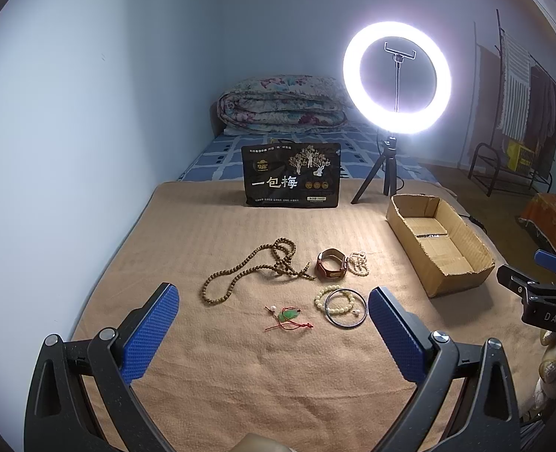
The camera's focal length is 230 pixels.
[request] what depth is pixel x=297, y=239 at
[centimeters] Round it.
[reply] Estimated at 47 cm.
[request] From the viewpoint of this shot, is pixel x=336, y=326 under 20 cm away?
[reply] Nope.
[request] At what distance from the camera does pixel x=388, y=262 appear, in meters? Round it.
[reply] Close to 0.41 m.
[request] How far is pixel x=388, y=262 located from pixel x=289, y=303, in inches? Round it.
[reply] About 8 in, straight-line.
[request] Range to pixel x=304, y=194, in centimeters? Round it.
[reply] Roughly 56 cm.
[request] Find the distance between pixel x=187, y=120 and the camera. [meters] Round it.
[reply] 0.83 m or so.
